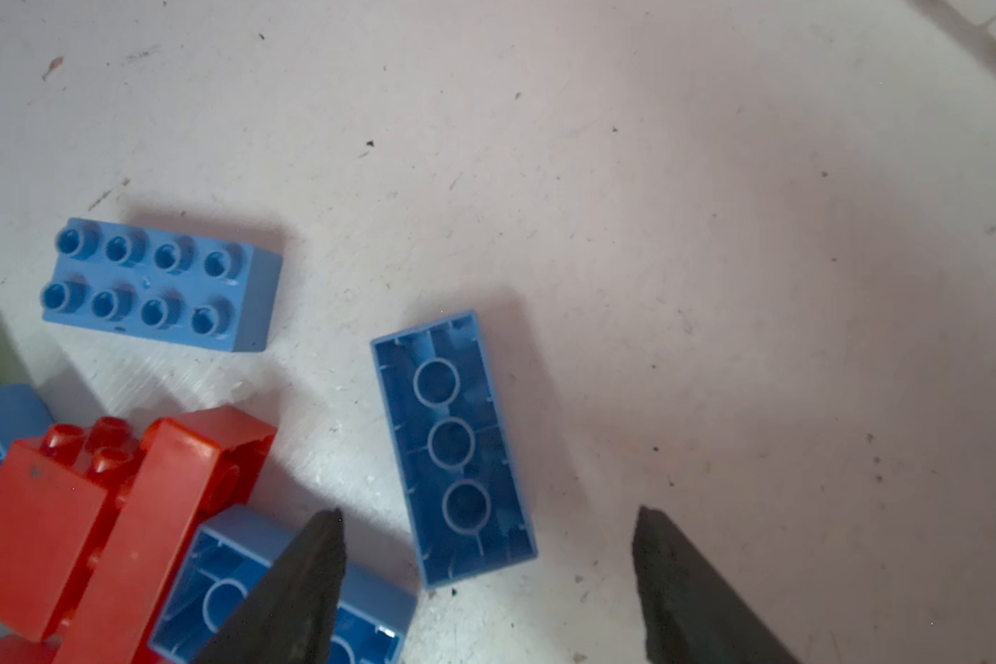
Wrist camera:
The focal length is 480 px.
<question>length the blue brick at (189, 291) please</question>
<answer>Approx. 0.067 meters</answer>
<question>How far away does the red lego at (24, 565) sit from the point where this was shot?</question>
<answer>Approx. 0.126 meters</answer>
<question>For this image, determine the depth of the blue brick at (189, 291).</question>
<answer>Approx. 0.148 meters</answer>
